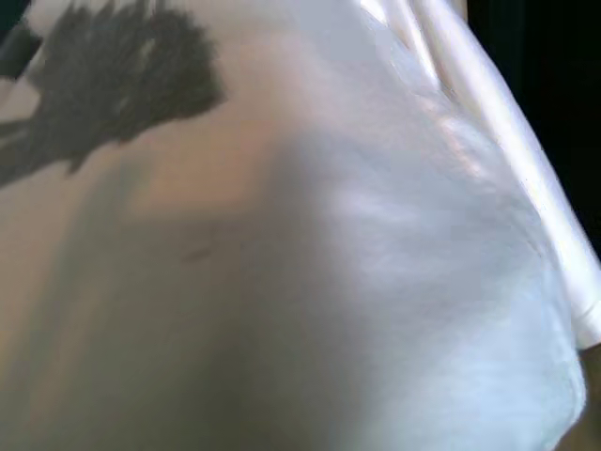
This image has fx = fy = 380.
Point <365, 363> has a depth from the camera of 9.9 centimetres.
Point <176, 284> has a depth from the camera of 8.1 centimetres.
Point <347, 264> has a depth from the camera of 8.3 centimetres.
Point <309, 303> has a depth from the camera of 7.8 centimetres.
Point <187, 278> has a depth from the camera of 8.1 centimetres.
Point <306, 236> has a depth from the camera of 7.9 centimetres.
